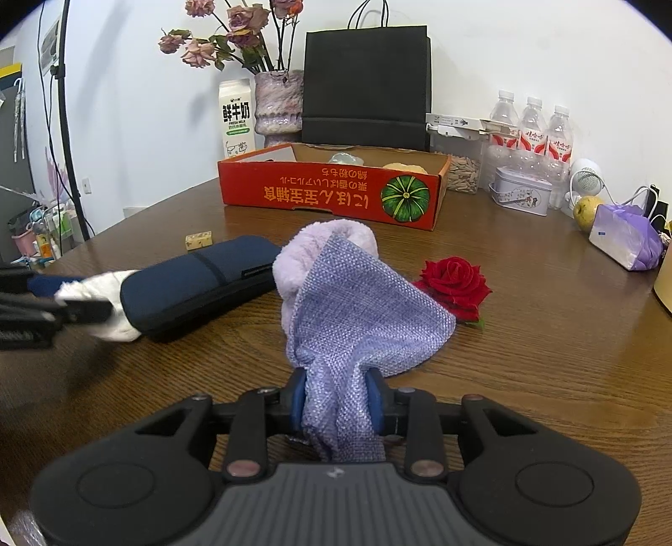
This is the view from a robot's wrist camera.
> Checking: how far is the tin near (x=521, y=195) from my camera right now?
46 cm
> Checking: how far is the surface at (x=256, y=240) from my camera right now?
26 cm
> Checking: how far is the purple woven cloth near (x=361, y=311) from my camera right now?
16 cm
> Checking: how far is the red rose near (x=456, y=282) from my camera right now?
20 cm
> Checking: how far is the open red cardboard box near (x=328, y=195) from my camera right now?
38 cm
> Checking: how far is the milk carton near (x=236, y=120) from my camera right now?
57 cm
